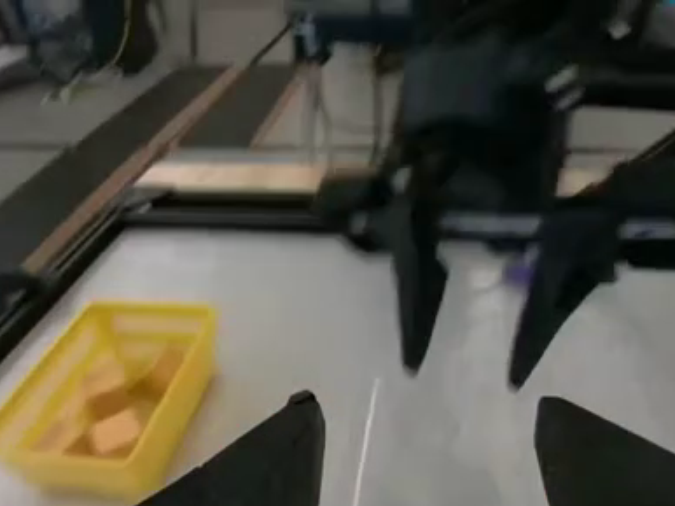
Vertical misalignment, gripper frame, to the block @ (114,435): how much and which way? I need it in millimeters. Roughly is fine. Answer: Down by 149 millimetres.
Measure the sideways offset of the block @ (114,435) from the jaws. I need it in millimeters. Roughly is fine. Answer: Left by 193 millimetres.
